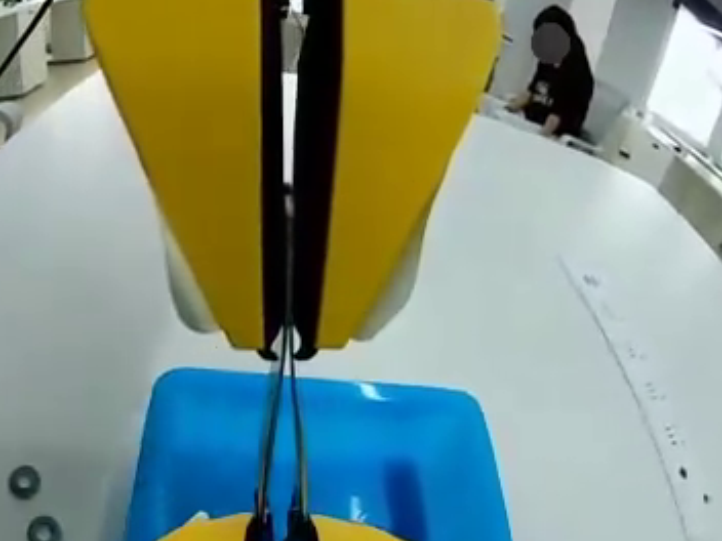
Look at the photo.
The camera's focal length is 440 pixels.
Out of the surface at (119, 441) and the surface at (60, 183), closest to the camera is the surface at (119, 441).
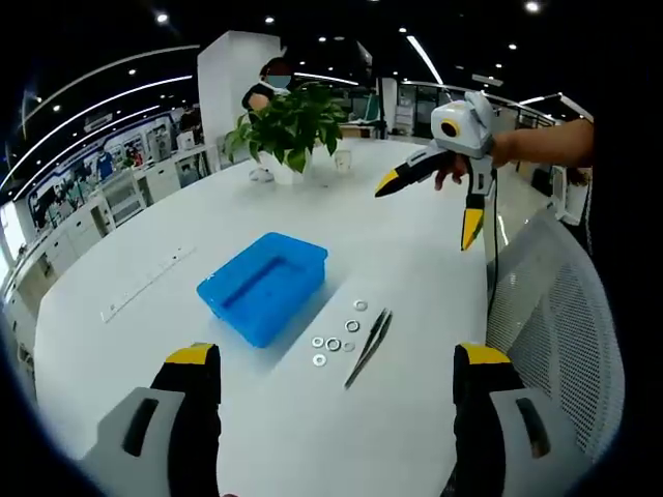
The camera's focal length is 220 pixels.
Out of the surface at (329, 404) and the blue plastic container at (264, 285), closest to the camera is the surface at (329, 404).
